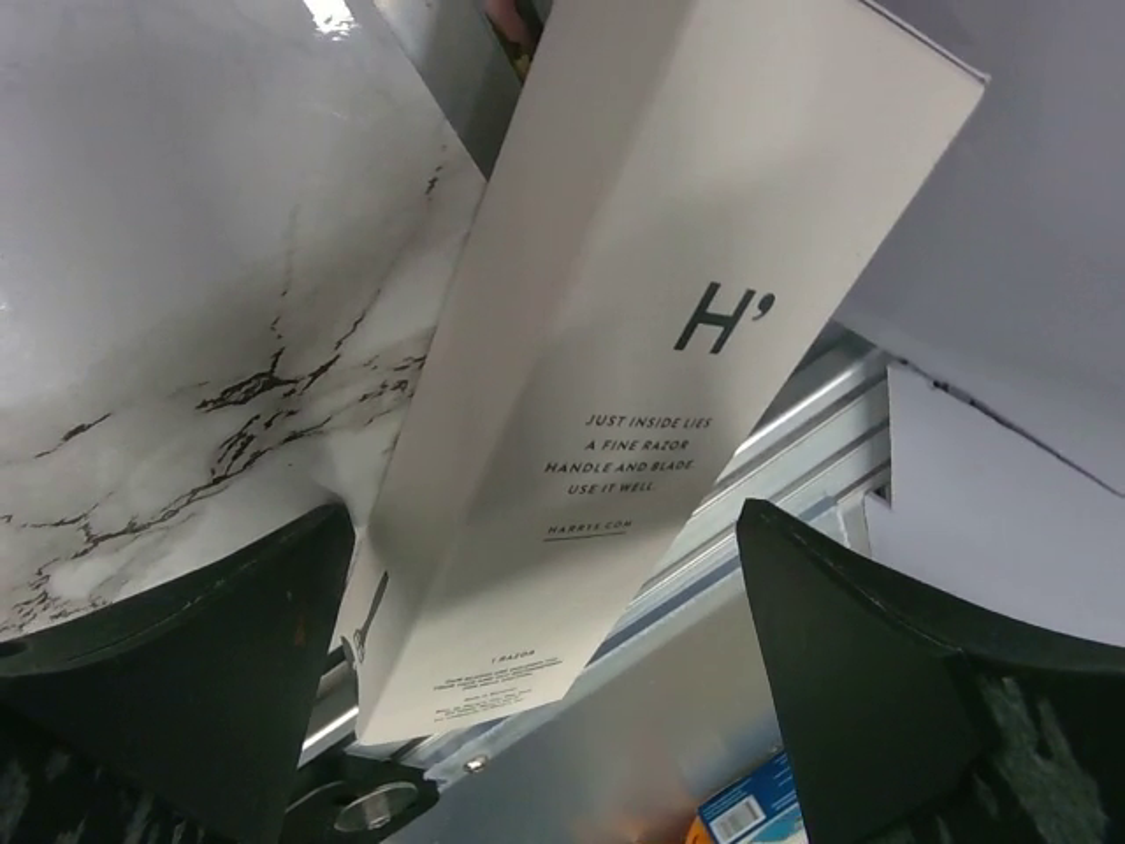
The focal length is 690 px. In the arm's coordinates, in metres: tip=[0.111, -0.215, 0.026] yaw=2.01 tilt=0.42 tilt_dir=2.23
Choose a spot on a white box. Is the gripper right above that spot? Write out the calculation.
White box: pixel (712, 159)
Where the gripper would land: (539, 516)
Gap right in the image ≈ 0.021 m
Gap up in the image ≈ 0.081 m
Image right, in the arm's axes = (cos(yaw), sin(yaw)) = (cos(2.01), sin(2.01)) = (-0.425, 0.905)
Image up, in the arm's axes = (-sin(yaw), cos(yaw)) = (-0.905, -0.425)
Move = gap right × image right + gap up × image up = 0.021 × (-0.425, 0.905) + 0.081 × (-0.905, -0.425) = (-0.082, -0.015) m
Goal = tip + move = (0.111, -0.215) + (-0.082, -0.015) = (0.029, -0.230) m
Length of the move = √((-0.082)² + (-0.015)²) = 0.083 m
Lined up (within 0.02 m)? 0.083 ≥ 0.02, so no
